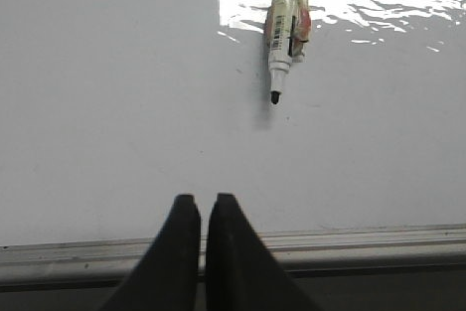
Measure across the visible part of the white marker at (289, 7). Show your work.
Physical span ≈ 1.8 cm
Edges: (272, 6), (299, 8)
Span in the image = √((299 − 272)² + (8 − 6)²) = 27 px
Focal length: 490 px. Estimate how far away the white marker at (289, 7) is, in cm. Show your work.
Depth = focal length × physical span ÷ span in the image = 490 × 1.8 ÷ 27 = 32.7 cm
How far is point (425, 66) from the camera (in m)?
0.33
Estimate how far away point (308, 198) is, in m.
0.30
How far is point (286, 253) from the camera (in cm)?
28.8
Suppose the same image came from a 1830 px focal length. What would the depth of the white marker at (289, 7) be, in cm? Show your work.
Depth = focal length × physical span ÷ span in the image = 1830 × 1.8 ÷ 27 = 122.0 cm
